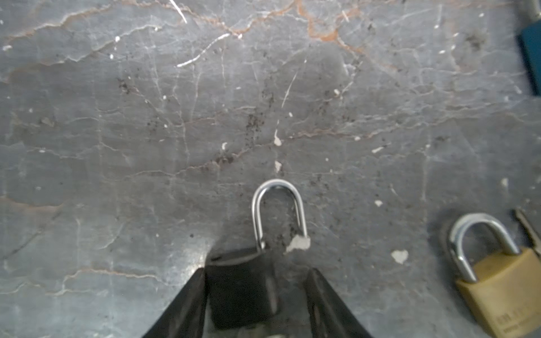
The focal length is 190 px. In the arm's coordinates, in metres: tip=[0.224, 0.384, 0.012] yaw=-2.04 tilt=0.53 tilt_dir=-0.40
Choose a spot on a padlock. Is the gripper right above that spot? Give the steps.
Padlock: at (241, 279)
Where the gripper would land: (256, 277)
Gap right in the image ≈ -0.007 m
Gap up in the image ≈ 0.003 m
Image right, in the arm's axes = (cos(yaw), sin(yaw)) = (cos(-2.04), sin(-2.04)) = (-0.452, -0.892)
Image up, in the arm's axes = (-sin(yaw), cos(yaw)) = (0.892, -0.452)
Move = gap right * image right + gap up * image up = -0.007 * (-0.452, -0.892) + 0.003 * (0.892, -0.452) = (0.006, 0.005) m
New position = tip + move = (0.224, 0.384) + (0.006, 0.005) = (0.230, 0.389) m
Length of the move = sqrt(0.006^2 + 0.005^2) = 0.008 m
Lined up (within 0.02 m)? 0.008 < 0.02, so yes
